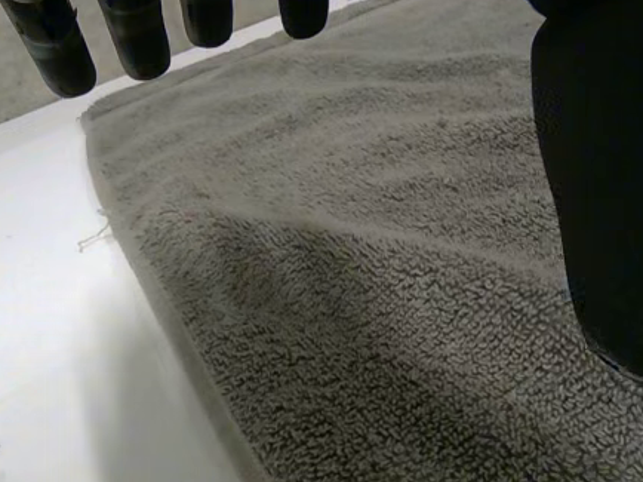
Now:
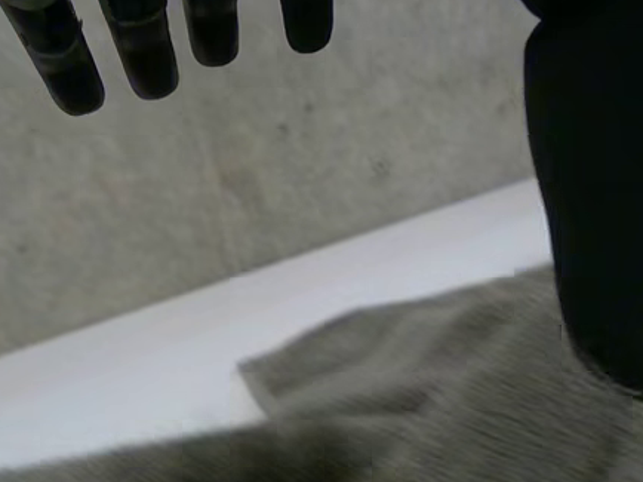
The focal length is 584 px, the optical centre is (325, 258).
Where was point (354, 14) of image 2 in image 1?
out of view
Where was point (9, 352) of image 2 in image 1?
out of view
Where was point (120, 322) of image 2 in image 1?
[87, 95]
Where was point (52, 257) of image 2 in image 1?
[9, 32]
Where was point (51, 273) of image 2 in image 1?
[10, 49]
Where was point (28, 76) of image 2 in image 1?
out of view
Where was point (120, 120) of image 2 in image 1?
out of view
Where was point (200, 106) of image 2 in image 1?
out of view
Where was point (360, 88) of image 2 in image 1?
out of view
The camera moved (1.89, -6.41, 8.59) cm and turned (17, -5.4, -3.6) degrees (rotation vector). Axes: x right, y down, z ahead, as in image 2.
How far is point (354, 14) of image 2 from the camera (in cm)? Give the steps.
Match in image 1: out of view, so can't triangulate
Estimated depth ≈ 69.4 cm
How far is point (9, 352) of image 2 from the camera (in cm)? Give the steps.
Match in image 1: out of view, so can't triangulate
Estimated depth ≈ 60.5 cm
